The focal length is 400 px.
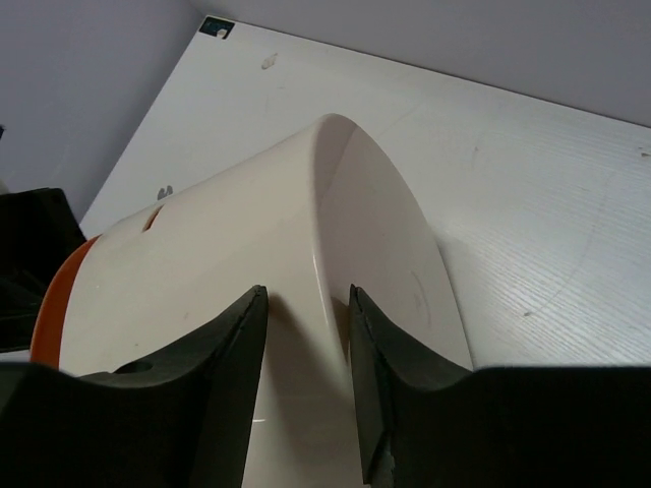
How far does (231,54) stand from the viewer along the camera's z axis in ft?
2.21

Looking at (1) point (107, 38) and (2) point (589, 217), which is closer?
(2) point (589, 217)

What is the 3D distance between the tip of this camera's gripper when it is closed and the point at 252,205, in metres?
0.05

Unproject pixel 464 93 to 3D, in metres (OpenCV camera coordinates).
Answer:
(0.145, -0.164, 0.414)

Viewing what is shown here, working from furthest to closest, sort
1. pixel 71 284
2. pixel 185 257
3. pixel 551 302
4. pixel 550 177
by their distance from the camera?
pixel 550 177 → pixel 551 302 → pixel 71 284 → pixel 185 257

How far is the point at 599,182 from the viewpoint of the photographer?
1.054ft

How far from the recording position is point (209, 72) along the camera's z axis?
0.69 metres

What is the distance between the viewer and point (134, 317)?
18.0 cm

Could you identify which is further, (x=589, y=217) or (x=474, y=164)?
(x=474, y=164)

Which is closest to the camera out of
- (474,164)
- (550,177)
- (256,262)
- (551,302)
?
(256,262)

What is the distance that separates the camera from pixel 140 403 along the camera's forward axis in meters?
0.05

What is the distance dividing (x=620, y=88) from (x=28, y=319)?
0.46 m

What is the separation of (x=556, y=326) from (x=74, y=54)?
2.782 ft

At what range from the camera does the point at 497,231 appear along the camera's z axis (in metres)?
0.35

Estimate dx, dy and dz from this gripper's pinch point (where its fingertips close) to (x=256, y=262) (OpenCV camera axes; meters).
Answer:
(-0.020, -0.012, 0.002)

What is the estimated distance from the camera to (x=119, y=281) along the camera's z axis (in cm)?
19.7

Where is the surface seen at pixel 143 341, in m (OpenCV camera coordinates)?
(-0.079, 0.040, 0.172)

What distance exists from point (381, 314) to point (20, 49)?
832 mm

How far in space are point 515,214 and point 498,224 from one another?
0.052ft

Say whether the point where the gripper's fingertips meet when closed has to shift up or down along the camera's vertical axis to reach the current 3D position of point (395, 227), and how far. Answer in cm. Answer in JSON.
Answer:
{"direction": "up", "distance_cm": 2.9}

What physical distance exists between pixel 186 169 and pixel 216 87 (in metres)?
0.15

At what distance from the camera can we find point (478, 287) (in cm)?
34.9

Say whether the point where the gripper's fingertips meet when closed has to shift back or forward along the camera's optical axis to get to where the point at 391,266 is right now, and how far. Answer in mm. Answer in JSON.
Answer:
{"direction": "forward", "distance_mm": 44}

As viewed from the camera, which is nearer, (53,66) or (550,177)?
(550,177)

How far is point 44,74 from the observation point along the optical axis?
689mm

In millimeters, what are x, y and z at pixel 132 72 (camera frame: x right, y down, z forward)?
(-379, -349, 775)

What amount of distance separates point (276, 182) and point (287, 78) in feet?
1.52
